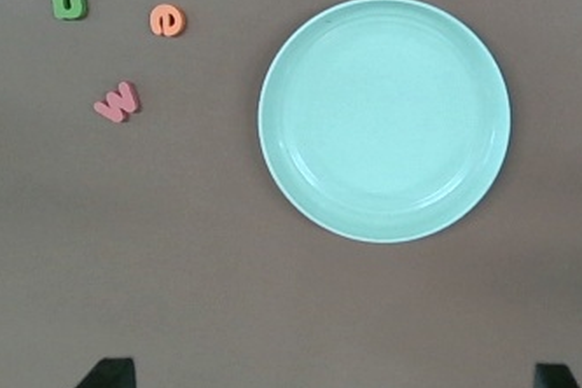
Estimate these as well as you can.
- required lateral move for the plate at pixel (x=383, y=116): Right.
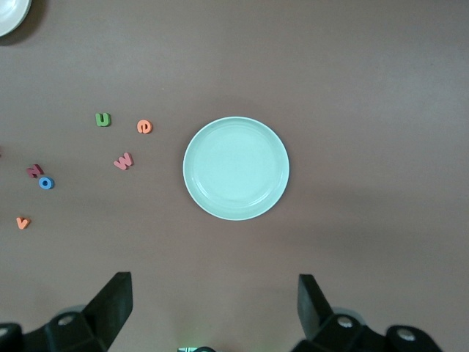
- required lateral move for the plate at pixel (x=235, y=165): Right.
